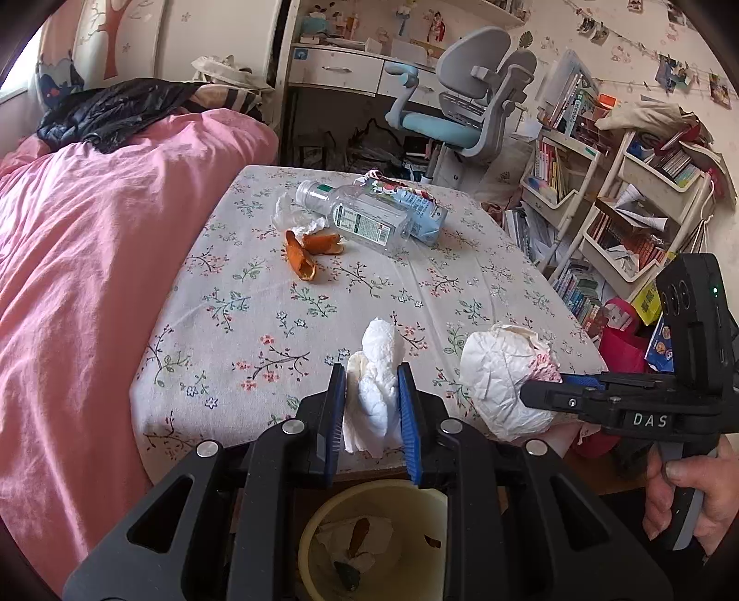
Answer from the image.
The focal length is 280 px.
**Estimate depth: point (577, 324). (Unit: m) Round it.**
Its depth is about 0.32 m.

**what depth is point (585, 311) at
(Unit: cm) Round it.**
That's 78 cm.

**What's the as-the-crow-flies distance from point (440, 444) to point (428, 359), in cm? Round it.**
Roughly 17 cm.

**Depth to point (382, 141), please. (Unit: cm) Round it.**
Roughly 161 cm.

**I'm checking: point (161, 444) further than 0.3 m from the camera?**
no

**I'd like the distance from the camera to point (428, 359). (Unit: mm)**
It's roughly 240 mm from the lens.

